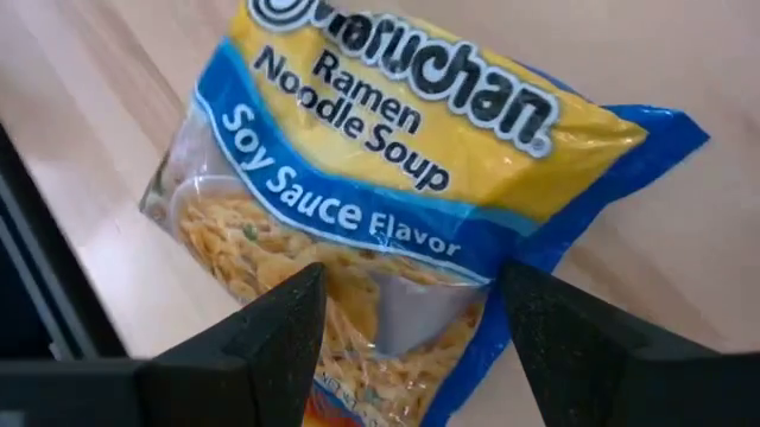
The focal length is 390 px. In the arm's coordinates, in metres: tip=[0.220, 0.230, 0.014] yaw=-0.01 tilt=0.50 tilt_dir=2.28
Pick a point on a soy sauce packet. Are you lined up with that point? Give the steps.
Soy sauce packet: at (392, 225)
Spot straight below the gripper: (418, 279)
Offset right in the picture ~ -0.003 m
Offset up in the picture ~ 0.016 m
Picture right, in the arm's axes = (cos(yaw), sin(yaw)) = (cos(-0.01), sin(-0.01)) = (1.000, -0.010)
Picture up, in the arm's axes = (-sin(yaw), cos(yaw)) = (0.010, 1.000)
Move = offset right * picture right + offset up * picture up = -0.003 * (1.000, -0.010) + 0.016 * (0.010, 1.000) = (-0.003, 0.016) m
Goal = tip + move = (0.220, 0.230) + (-0.003, 0.016) = (0.217, 0.246) m
Distance to move = sqrt((-0.003)**2 + 0.016**2) = 0.016 m
Lined up (within 0.02 m)? 0.016 < 0.02, so yes
